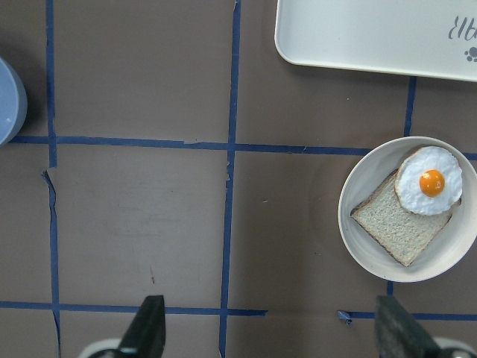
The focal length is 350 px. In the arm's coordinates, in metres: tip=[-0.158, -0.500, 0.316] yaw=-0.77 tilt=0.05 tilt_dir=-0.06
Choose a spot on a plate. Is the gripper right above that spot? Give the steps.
Plate: at (448, 247)
Going straight down, the gripper lands at: (243, 201)
Error right in the image ≈ 0.288 m
Error up in the image ≈ -0.072 m
Image right, in the arm's axes = (cos(yaw), sin(yaw)) = (cos(-0.77), sin(-0.77)) = (0.718, -0.696)
Image up, in the arm's axes = (-sin(yaw), cos(yaw)) = (0.696, 0.718)
Move = error right × image right + error up × image up = 0.288 × (0.718, -0.696) + (-0.072) × (0.696, 0.718) = (0.157, -0.252) m
Target = tip + move = (-0.158, -0.500) + (0.157, -0.252) = (-0.001, -0.752) m
Length of the move = √(0.157² + (-0.252)²) = 0.297 m
Lined up (within 0.02 m)? 0.297 ≥ 0.02, so no
